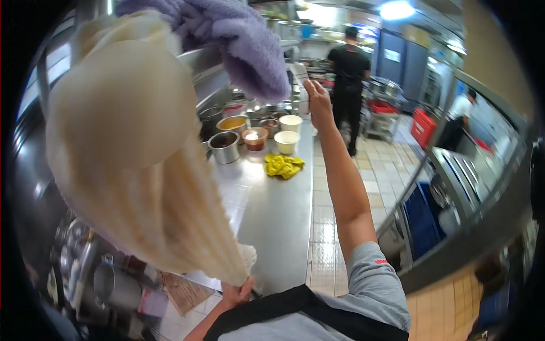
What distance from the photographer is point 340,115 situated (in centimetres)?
188.7

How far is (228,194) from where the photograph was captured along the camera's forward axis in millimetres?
812

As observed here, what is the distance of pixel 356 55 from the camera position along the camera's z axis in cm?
132.1

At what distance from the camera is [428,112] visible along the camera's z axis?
201.3 centimetres

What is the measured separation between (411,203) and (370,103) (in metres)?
1.999

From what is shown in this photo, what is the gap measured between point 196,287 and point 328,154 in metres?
1.549

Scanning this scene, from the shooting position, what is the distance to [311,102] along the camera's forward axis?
0.347 m

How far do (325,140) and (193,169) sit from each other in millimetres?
319

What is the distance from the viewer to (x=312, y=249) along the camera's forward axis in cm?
142.3

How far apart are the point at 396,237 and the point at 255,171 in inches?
39.65

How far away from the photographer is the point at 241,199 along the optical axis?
0.784 meters

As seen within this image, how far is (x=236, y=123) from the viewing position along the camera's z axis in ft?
3.501

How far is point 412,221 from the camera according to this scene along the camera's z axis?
2.575ft

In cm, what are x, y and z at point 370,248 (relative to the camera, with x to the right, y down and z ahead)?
(15.7, 11.6, 24.9)

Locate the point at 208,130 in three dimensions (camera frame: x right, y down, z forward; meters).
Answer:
(-0.645, -0.457, 1.469)

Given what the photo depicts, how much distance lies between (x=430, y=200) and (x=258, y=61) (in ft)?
3.466

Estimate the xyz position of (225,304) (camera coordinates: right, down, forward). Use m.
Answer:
(-0.115, 0.271, 0.296)
